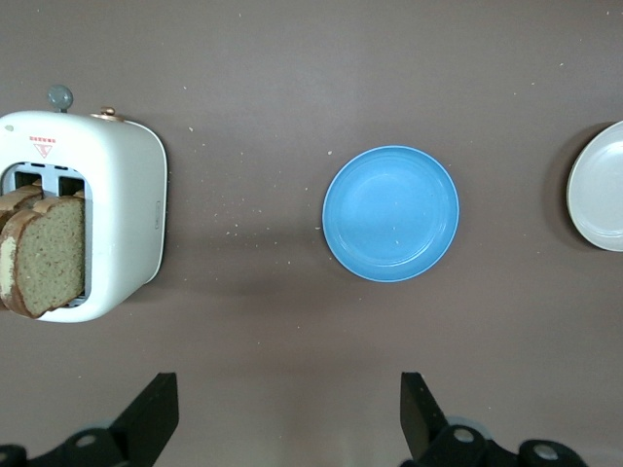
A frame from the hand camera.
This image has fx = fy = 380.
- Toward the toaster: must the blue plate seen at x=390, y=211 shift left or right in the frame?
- left
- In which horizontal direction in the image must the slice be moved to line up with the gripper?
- right
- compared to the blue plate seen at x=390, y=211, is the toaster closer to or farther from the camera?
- closer
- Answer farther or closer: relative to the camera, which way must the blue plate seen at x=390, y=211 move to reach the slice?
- closer
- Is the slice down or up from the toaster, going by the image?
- down
